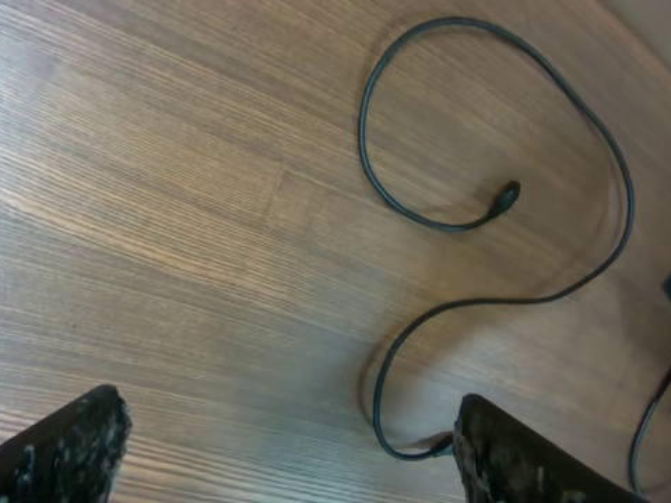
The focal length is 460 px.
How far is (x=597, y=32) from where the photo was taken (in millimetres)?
465

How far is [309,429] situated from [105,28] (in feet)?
1.09

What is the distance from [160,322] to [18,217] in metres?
0.11

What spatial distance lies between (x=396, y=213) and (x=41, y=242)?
0.873ft

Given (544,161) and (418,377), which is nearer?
(418,377)

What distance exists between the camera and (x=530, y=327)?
0.48 meters

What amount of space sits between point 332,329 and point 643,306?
1.317 feet

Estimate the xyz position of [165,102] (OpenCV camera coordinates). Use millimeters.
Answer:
(-115, -101, 297)

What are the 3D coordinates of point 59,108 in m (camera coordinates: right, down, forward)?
(-0.174, -0.090, 0.269)

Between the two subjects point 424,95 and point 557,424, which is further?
point 557,424

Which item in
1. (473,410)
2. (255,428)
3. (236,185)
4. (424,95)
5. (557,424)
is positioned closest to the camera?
(473,410)

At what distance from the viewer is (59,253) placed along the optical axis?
0.28 m

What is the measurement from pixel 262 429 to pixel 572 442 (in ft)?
1.23

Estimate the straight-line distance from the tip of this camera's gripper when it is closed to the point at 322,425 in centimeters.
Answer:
31.0

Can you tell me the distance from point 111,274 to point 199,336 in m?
0.08

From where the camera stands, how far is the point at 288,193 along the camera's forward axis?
0.34m

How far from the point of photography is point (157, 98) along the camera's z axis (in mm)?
294

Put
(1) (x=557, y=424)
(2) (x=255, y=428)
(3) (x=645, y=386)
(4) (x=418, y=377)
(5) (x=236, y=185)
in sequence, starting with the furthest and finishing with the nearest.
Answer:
(3) (x=645, y=386) > (1) (x=557, y=424) > (4) (x=418, y=377) > (2) (x=255, y=428) > (5) (x=236, y=185)

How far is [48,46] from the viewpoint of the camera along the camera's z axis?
0.26 m

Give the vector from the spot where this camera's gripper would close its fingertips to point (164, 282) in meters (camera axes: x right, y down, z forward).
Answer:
(-0.112, -0.012, 0.216)

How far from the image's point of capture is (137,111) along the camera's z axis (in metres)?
0.29

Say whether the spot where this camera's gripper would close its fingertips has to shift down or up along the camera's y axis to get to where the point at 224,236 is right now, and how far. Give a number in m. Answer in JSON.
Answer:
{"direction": "up", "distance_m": 0.045}

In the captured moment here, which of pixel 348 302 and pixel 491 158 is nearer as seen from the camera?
pixel 348 302

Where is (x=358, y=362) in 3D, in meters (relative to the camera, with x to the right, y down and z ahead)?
(0.019, 0.095, 0.391)

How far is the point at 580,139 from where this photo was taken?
18.64 inches

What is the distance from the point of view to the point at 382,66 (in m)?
0.36

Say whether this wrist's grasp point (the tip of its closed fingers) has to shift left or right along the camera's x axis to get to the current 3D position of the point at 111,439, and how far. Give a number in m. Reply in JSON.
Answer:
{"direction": "left", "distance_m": 0.036}
